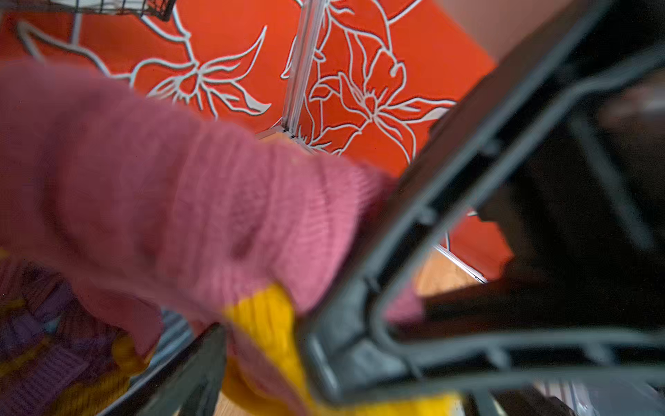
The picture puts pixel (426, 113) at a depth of 19.6 inches.
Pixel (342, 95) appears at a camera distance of 22.7 inches.
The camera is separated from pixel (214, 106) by 17.9 inches.
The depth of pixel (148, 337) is 9.0 inches.
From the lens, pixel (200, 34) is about 14.4 inches away.
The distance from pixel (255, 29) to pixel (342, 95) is 8.9 inches.
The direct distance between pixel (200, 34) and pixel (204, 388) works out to 17.8 inches.
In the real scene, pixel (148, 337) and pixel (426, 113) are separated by 21.7 inches, point to point.
